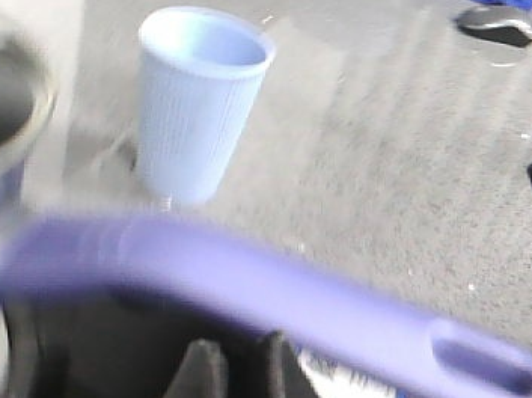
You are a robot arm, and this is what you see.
The estimated width of the pale blue cup located at (183,112) is 0.068 meters.
Physically, the pale blue cup located at (183,112) is about 0.125 meters in length.
In this image, the depth of the pale blue cup located at (183,112) is roughly 0.446 meters.
